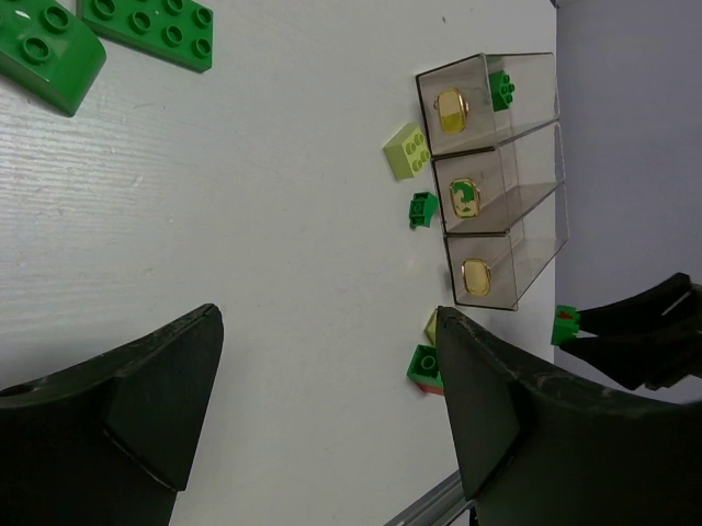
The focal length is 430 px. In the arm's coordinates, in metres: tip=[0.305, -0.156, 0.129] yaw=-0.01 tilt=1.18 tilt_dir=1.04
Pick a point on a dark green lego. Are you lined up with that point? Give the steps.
Dark green lego: at (171, 30)
Going straight down, the gripper lands at: (162, 305)
Offset right in the image ≈ -0.006 m, after correcting for the viewing angle (in raw pixels, the point is right of the landing spot)
Offset up in the image ≈ 0.138 m
Image right, in the arm's axes = (cos(yaw), sin(yaw)) = (cos(-0.01), sin(-0.01)) = (1.000, -0.010)
Image up, in the arm's axes = (-sin(yaw), cos(yaw)) = (0.010, 1.000)
Move = offset right × image right + offset up × image up = -0.006 × (1.000, -0.010) + 0.138 × (0.010, 1.000) = (-0.005, 0.138) m
Target = tip + move = (0.305, -0.156) + (-0.005, 0.138) = (0.300, -0.018) m
Distance to move = √((-0.005)² + 0.138²) = 0.138 m
Lined up (within 0.02 m)? 0.138 ≥ 0.02, so no
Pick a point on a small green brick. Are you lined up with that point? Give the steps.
Small green brick: at (408, 156)
Going straight down, the gripper lands at: (162, 305)
Offset right in the image ≈ 0.196 m
Offset up in the image ≈ 0.118 m
Image right, in the arm's axes = (cos(yaw), sin(yaw)) = (cos(-0.01), sin(-0.01)) = (1.000, -0.010)
Image up, in the arm's axes = (-sin(yaw), cos(yaw)) = (0.010, 1.000)
Move = offset right × image right + offset up × image up = 0.196 × (1.000, -0.010) + 0.118 × (0.010, 1.000) = (0.197, 0.116) m
Target = tip + move = (0.305, -0.156) + (0.197, 0.116) = (0.502, -0.040) m
Distance to move = √(0.197² + 0.116²) = 0.229 m
Lined up (within 0.02 m)? 0.229 ≥ 0.02, so no
